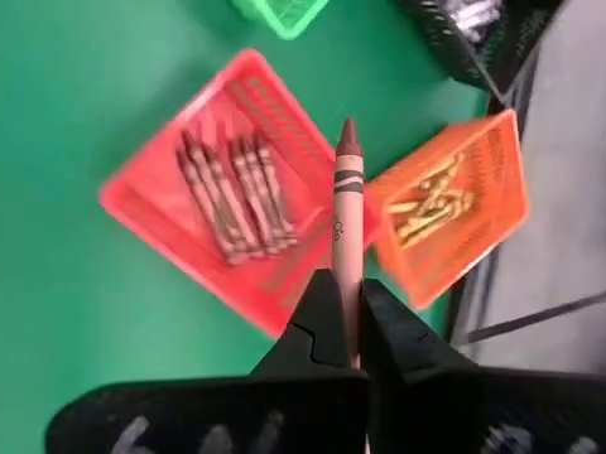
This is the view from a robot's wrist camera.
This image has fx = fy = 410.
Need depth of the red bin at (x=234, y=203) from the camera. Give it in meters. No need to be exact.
Looks like 0.30m.
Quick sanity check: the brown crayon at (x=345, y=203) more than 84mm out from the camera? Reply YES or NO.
YES.
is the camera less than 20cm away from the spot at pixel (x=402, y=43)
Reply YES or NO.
NO.
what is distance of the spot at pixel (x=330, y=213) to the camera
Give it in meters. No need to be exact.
It's roughly 0.33m from the lens.
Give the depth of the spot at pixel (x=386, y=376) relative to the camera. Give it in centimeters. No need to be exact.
Its depth is about 7cm.
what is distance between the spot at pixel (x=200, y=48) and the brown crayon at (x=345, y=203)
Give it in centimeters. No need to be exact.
Best guess: 21cm.
